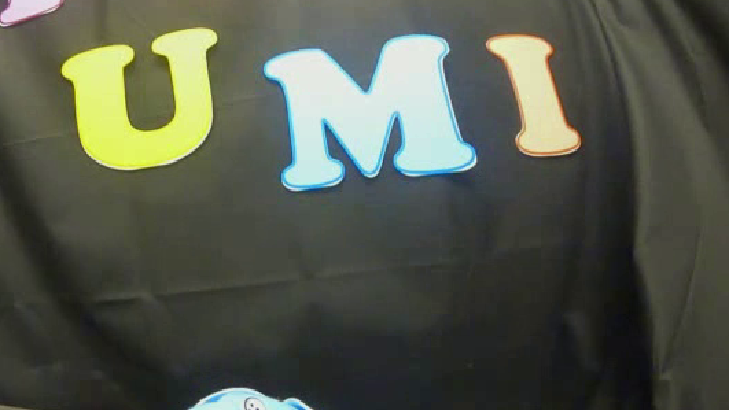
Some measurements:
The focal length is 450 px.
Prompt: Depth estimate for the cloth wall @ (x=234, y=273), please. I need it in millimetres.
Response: About 802 millimetres.

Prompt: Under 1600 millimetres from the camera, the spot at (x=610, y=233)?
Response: yes

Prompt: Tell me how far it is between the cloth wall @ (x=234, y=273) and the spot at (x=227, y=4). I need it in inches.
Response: 25.0 inches

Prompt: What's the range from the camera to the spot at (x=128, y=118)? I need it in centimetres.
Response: Estimated at 79.0 centimetres.

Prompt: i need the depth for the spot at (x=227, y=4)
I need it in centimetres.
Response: Approximately 82.3 centimetres.

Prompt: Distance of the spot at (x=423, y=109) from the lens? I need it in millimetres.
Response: Estimated at 831 millimetres.

